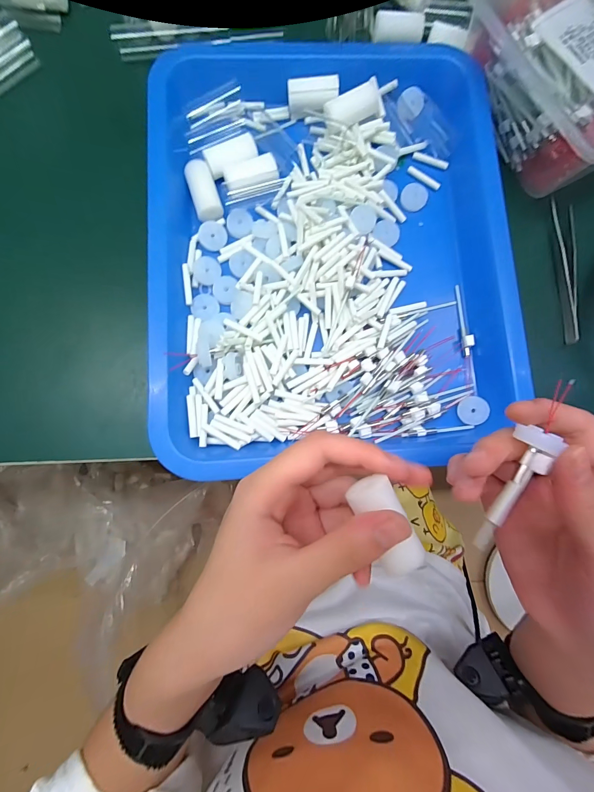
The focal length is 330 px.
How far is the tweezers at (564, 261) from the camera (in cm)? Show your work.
Edge pixels: (558, 202), (566, 345)
Real size parallel to the image plane ≈ 11.7 cm
Size in the image = √((566 - 558)² + (345 - 202)²) = 143 px
Distance from the camera = focal length × real size / size in the image = 330 × 11.7 / 143 = 27.0 cm
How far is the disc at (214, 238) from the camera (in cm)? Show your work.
Edge pixels: (197, 235), (227, 235)
Real size parallel to the image plane ≈ 2.4 cm
Size in the image = 227 - 197 = 30 px
Distance from the camera = focal length × real size / size in the image = 330 × 2.4 / 30 = 26.4 cm
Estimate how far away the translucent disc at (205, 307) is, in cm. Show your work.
Edge pixels: (190, 307), (220, 307)
Real size parallel to the image plane ≈ 2.3 cm
Size in the image = 220 - 190 = 30 px
Distance from the camera = focal length × real size / size in the image = 330 × 2.3 / 30 = 25.3 cm
